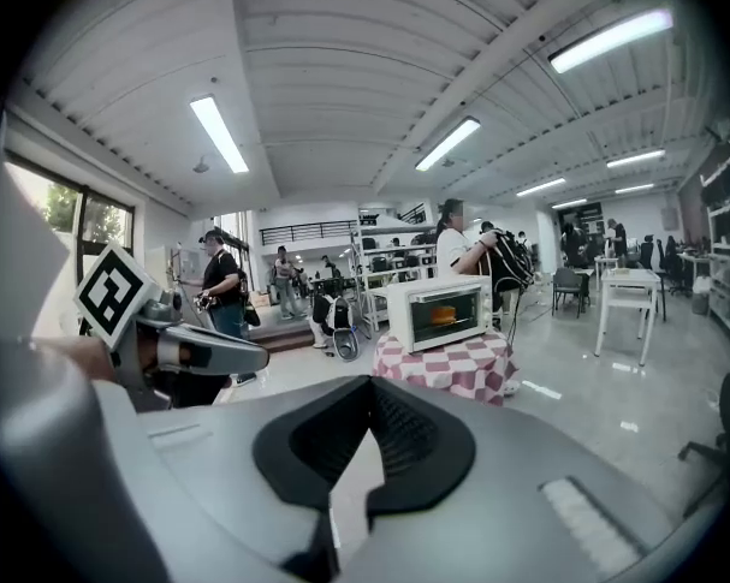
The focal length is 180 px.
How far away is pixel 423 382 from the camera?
567 millimetres

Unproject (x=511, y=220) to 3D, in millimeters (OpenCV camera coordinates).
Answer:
(3978, -1912, 3896)

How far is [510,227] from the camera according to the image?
3920mm

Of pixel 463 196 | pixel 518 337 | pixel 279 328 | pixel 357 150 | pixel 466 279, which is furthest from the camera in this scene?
pixel 463 196

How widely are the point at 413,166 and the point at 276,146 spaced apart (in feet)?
7.474

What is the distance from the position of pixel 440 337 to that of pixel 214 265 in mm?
2109

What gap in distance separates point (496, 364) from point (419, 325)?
34.2 cm

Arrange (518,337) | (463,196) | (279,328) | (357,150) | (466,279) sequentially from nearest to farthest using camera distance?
(466,279) < (518,337) < (357,150) < (279,328) < (463,196)

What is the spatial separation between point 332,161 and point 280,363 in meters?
3.153

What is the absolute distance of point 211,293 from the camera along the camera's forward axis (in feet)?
4.887

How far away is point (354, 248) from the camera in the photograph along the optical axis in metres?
3.454

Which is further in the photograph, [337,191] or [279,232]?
[279,232]

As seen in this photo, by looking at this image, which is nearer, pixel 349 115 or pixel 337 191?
pixel 349 115

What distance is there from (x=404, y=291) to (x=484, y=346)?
404 mm

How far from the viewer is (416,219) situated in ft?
14.049

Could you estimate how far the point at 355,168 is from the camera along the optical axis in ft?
9.256

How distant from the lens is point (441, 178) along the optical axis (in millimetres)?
3347

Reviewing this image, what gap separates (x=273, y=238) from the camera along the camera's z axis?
4.482 meters

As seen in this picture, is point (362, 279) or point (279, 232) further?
point (279, 232)

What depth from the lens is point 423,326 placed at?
75.2cm

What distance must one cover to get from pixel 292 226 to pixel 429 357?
4812mm

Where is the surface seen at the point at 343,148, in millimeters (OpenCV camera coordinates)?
(-332, -2070, 2210)

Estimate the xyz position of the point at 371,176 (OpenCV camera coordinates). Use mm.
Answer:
(102, -2234, 3149)
